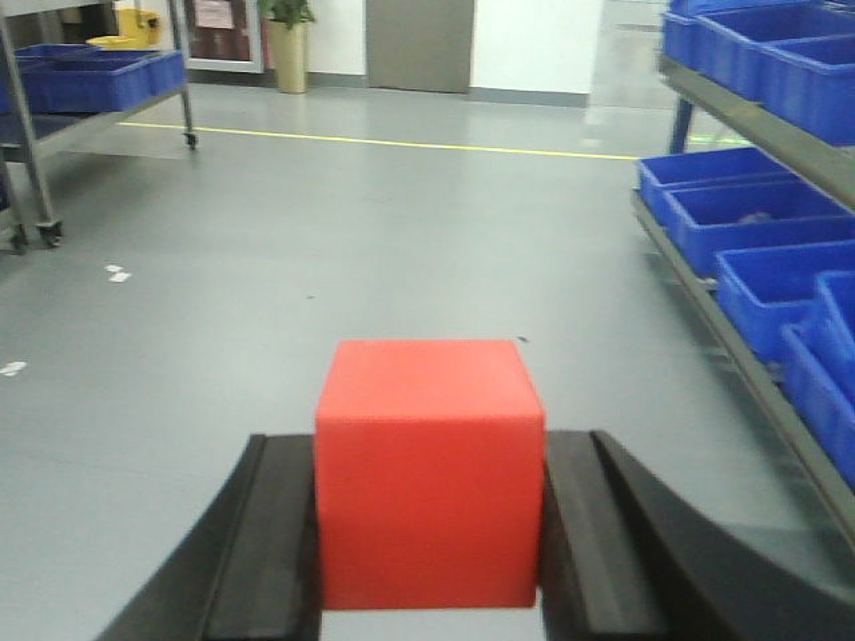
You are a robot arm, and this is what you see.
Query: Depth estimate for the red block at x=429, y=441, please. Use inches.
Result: I'd say 4 inches.
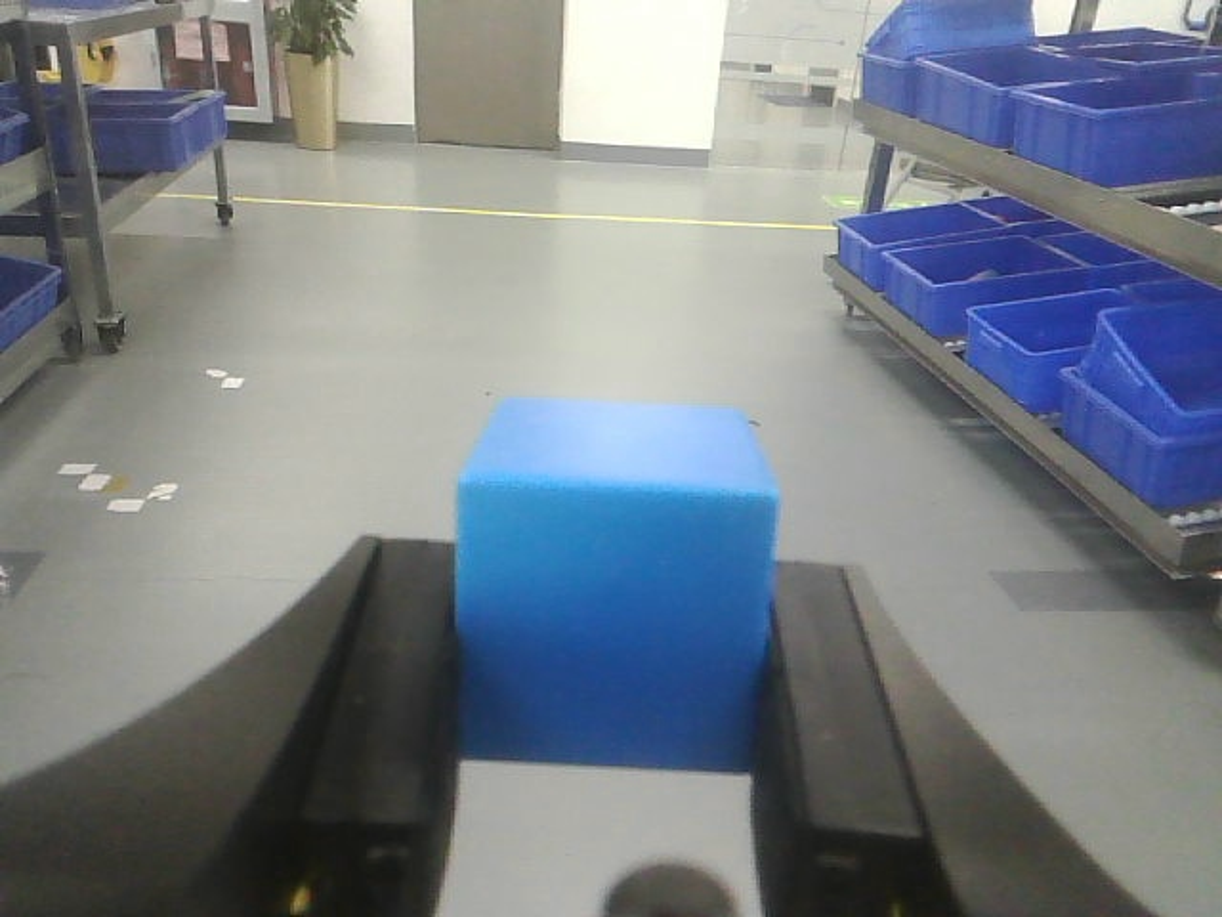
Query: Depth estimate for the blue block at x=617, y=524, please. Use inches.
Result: I'd say 4 inches.
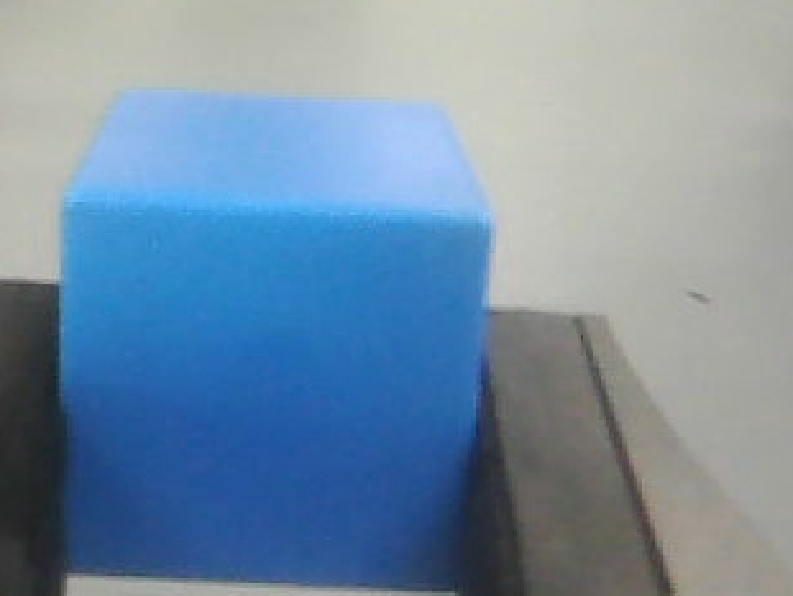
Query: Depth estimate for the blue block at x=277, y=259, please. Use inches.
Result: I'd say 4 inches.
